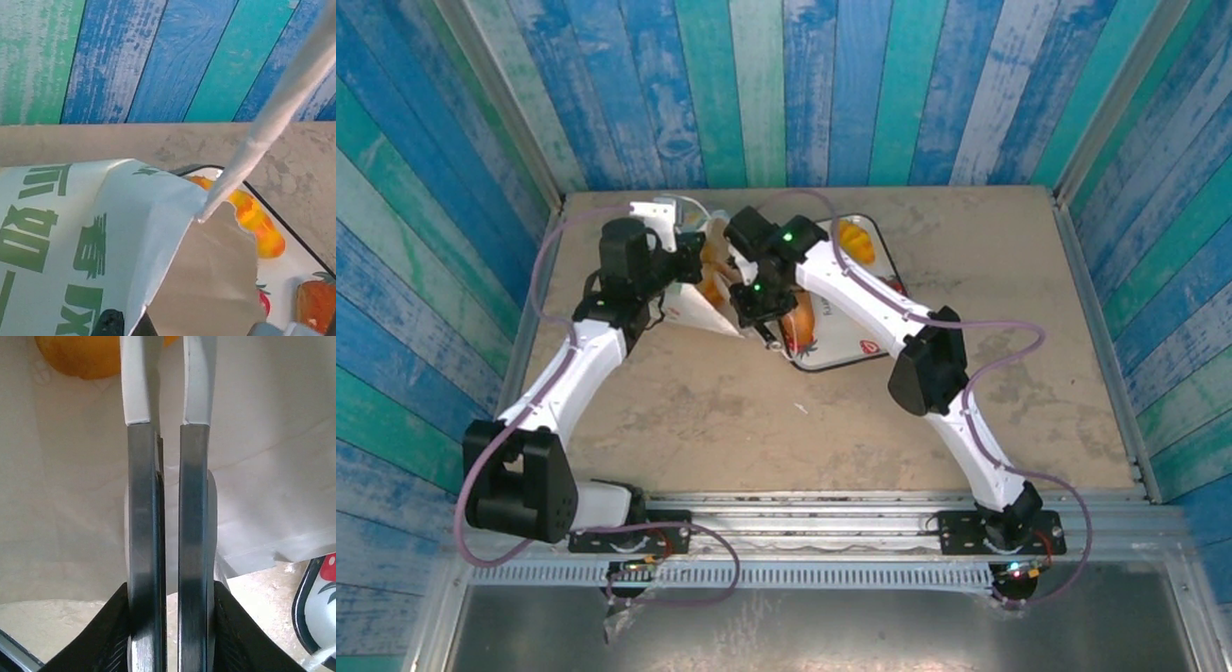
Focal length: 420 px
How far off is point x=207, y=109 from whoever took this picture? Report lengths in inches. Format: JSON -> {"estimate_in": 25.1}
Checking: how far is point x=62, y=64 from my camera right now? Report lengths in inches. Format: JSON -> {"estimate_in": 18.7}
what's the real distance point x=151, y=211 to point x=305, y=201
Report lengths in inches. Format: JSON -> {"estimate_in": 19.5}
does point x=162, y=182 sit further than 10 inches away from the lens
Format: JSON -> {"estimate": false}
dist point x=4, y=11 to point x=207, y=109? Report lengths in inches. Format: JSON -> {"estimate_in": 13.0}
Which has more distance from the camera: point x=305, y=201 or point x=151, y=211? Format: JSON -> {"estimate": "point x=305, y=201"}
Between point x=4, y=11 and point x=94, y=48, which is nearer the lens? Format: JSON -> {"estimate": "point x=4, y=11"}
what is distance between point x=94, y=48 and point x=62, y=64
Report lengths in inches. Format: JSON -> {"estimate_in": 1.6}
